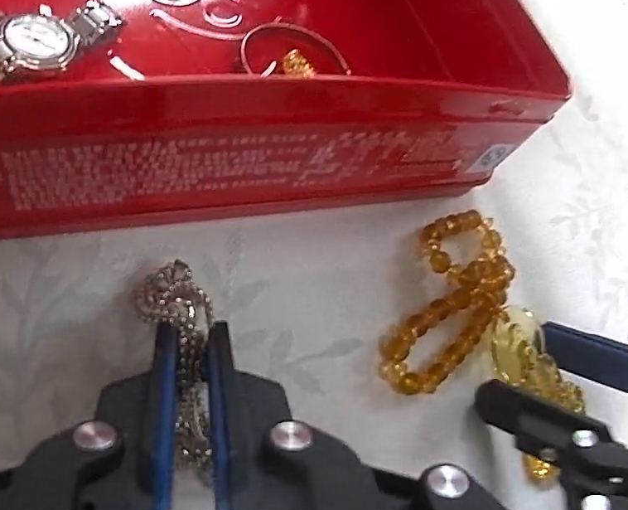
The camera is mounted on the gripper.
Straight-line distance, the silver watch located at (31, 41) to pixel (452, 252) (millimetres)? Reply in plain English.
I get 176 millimeters.
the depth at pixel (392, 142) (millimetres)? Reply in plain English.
Maybe 151 millimeters.
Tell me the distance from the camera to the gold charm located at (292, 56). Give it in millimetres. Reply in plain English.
Somewhere near 195 millimeters.
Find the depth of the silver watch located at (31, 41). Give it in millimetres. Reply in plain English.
Somewhere near 141 millimeters.
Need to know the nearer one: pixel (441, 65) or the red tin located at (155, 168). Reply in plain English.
The red tin located at (155, 168) sits closer.
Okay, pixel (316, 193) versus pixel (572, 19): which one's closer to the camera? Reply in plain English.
Pixel (316, 193), by the look of it.
